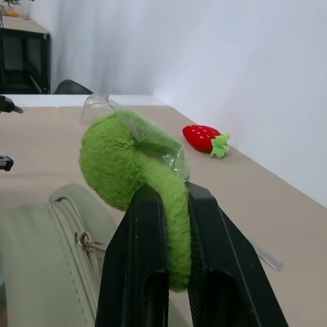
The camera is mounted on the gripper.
Operator: how about pixel (135, 147), is it farther than 4 cm from the camera
Robot: Yes
Operator: how about pixel (198, 119), is it farther than 60 cm from the camera
Robot: Yes
Operator: how about pixel (132, 147), is it farther than 20 cm from the camera
Robot: No
